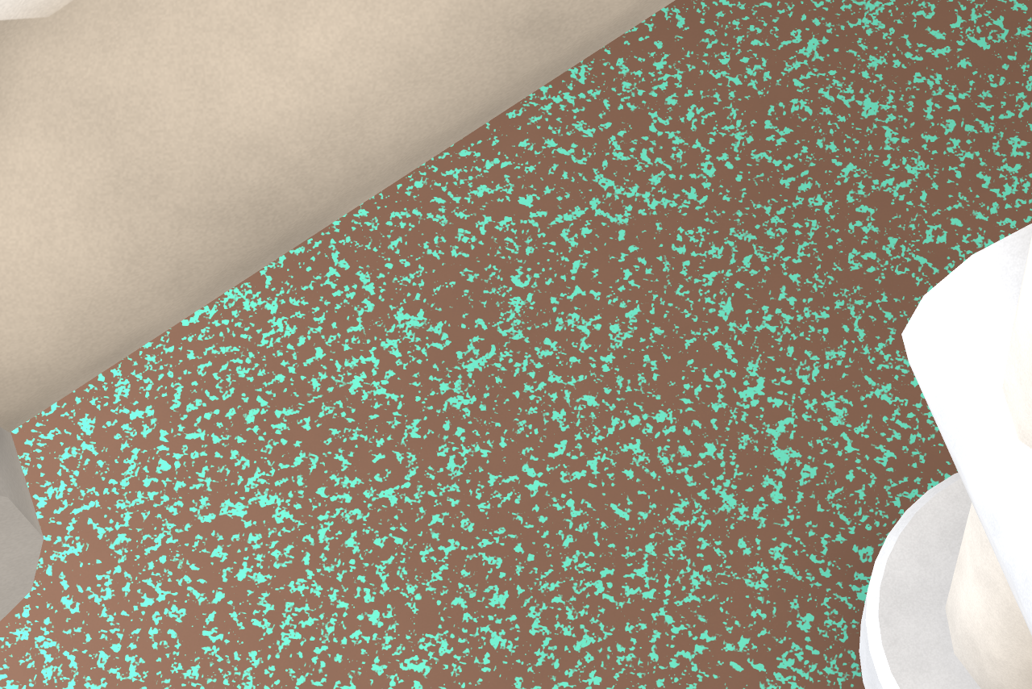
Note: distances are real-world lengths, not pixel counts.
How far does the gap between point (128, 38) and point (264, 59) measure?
2.7 centimetres

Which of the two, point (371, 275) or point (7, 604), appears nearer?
point (7, 604)

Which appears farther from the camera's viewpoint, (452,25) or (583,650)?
(583,650)

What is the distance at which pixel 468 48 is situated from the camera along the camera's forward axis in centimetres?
70.2

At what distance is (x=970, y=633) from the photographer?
122.5 centimetres

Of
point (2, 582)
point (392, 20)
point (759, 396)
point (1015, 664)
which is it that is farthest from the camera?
point (759, 396)

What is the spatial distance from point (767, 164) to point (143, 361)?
248mm

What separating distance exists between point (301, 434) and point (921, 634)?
0.24 meters

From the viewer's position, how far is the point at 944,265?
136.3 centimetres

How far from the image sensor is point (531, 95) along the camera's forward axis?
1398 mm

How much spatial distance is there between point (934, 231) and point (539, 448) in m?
0.17

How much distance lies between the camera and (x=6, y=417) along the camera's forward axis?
2.421ft

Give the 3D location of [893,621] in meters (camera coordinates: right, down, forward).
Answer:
(0.130, 0.096, 1.255)

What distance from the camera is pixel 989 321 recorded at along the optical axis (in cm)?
110.9

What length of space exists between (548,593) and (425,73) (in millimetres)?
612

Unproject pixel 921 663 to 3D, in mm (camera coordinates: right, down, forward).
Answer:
(139, 109, 1247)

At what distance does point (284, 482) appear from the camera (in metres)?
1.32

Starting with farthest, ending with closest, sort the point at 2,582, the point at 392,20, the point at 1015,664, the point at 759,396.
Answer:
1. the point at 759,396
2. the point at 1015,664
3. the point at 2,582
4. the point at 392,20

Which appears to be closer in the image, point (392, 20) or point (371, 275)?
point (392, 20)

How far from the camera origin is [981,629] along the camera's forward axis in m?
1.21

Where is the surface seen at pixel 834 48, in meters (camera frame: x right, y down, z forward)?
(0.123, -0.115, 1.409)

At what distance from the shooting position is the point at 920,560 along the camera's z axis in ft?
4.15

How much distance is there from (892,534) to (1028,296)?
243mm
